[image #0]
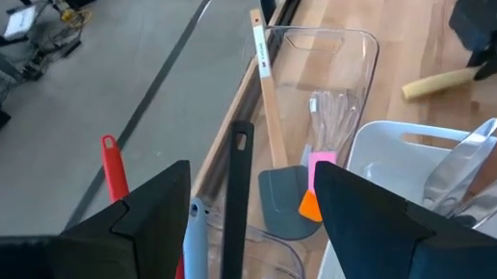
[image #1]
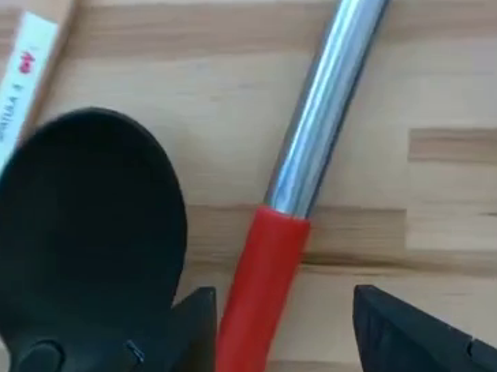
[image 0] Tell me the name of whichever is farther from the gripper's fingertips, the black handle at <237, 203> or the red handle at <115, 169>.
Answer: the red handle
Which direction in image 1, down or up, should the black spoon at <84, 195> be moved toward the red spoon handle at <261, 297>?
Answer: down
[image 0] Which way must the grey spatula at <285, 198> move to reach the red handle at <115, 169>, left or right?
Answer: left
